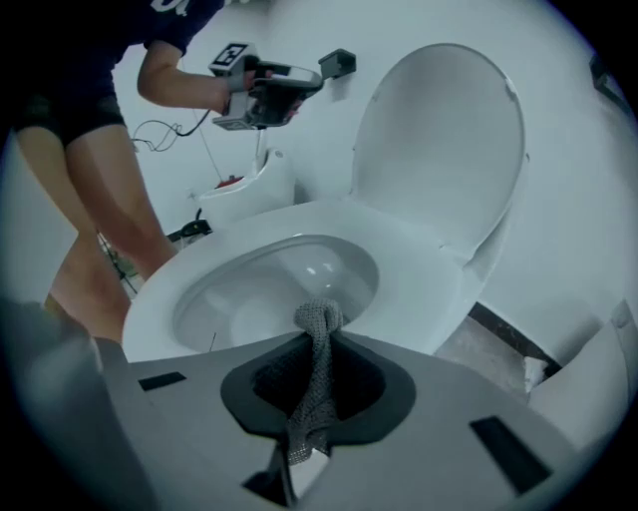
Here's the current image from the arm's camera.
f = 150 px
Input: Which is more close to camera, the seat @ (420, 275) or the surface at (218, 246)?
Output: seat @ (420, 275)
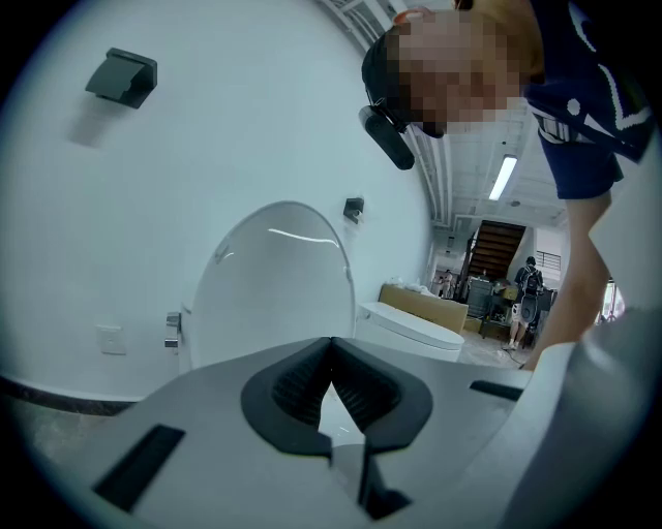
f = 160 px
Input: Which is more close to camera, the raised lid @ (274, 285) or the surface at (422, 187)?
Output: raised lid @ (274, 285)
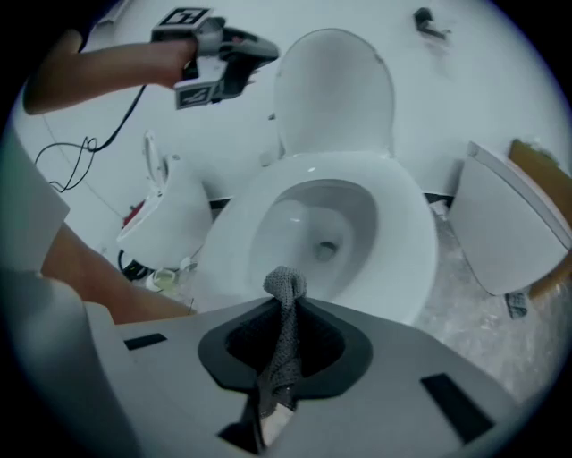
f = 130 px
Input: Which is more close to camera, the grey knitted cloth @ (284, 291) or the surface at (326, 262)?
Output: grey knitted cloth @ (284, 291)
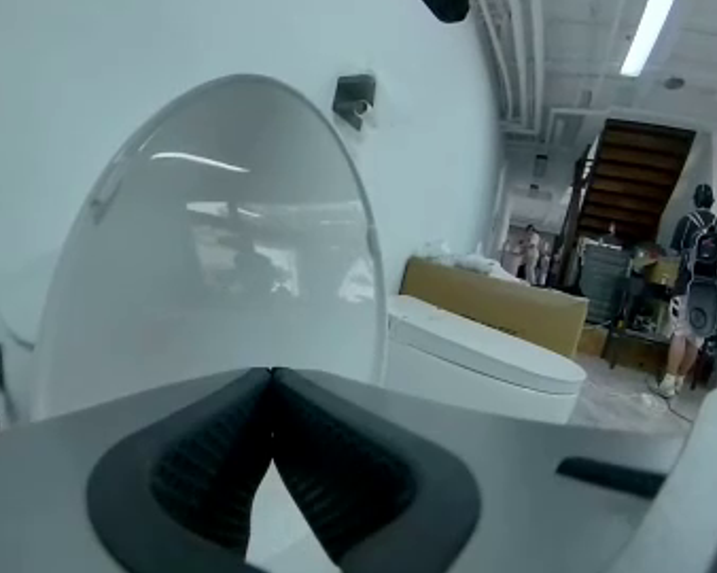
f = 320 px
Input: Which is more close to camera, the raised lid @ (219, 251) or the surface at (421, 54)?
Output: raised lid @ (219, 251)
